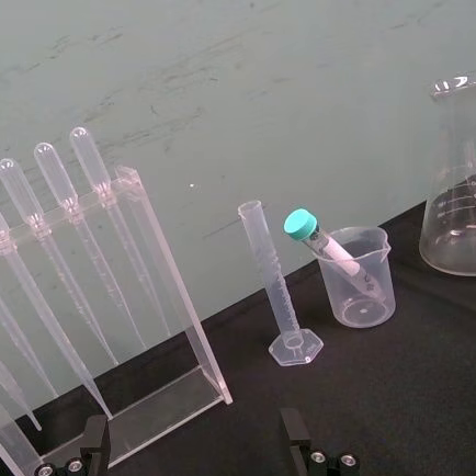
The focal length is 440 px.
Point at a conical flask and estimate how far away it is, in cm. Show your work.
Pixel: (474, 229)
Opposite edges: (472, 74), (472, 275)
Size in the image = 275 - 74 = 201 px
Real size ≈ 14.3 cm
Depth = focal length * real size / size in the image = 440 * 14.3 / 201 = 31.3 cm
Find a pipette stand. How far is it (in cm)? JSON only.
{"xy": [191, 394], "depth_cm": 33.0}
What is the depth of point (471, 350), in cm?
26.8
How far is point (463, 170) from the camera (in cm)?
31.1
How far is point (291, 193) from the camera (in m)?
0.682
